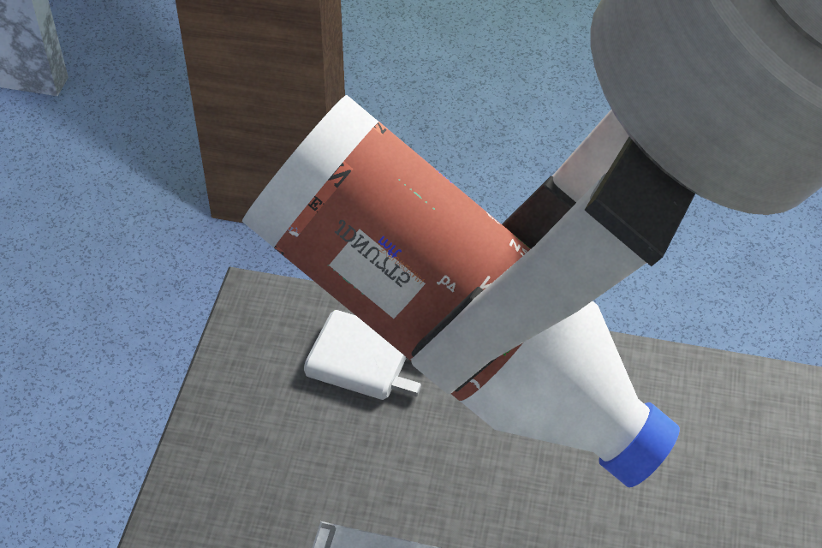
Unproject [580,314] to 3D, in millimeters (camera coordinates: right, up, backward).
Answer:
(60, -14, -463)

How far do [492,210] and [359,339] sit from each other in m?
1.286

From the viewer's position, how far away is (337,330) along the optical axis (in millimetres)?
706

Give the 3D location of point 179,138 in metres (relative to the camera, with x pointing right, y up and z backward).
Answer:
(-0.368, 0.216, -2.069)

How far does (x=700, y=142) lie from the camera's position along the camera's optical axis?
1.132ft

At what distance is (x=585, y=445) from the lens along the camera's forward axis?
47.6 centimetres

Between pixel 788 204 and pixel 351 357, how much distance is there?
0.362 meters

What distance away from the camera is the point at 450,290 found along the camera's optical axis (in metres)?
0.451

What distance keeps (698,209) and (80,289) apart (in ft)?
3.035

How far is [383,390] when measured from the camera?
68.4cm

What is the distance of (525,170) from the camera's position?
6.648 ft

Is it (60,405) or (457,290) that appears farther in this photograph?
(60,405)

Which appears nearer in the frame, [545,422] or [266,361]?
[545,422]

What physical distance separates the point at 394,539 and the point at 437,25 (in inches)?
74.93

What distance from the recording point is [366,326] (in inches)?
27.88

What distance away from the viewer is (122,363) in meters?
1.785

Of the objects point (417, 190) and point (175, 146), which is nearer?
point (417, 190)
